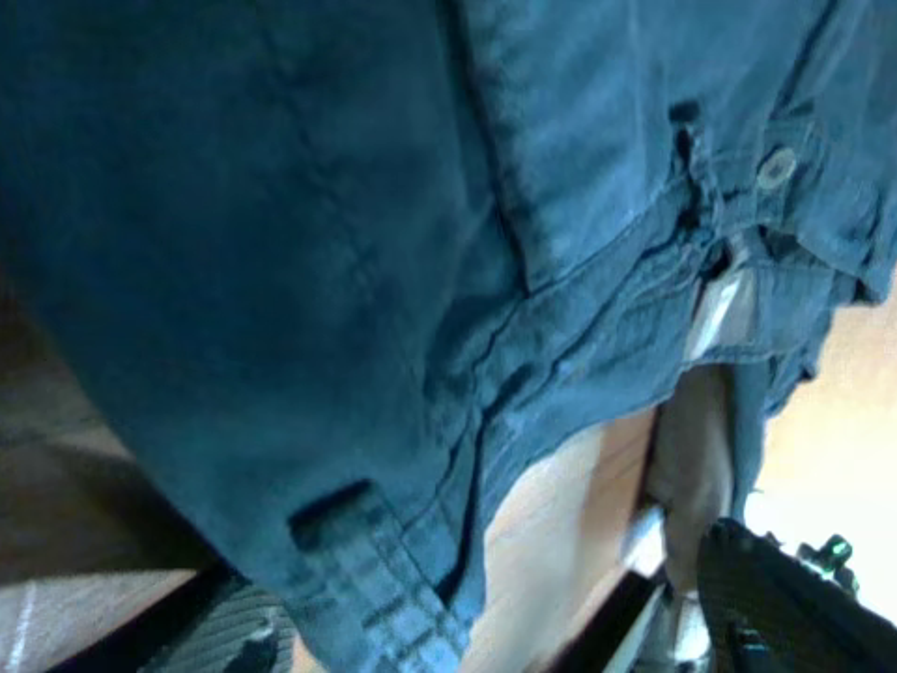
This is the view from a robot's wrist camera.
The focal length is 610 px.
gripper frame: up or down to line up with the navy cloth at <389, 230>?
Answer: up
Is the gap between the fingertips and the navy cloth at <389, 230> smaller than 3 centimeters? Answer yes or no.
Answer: no
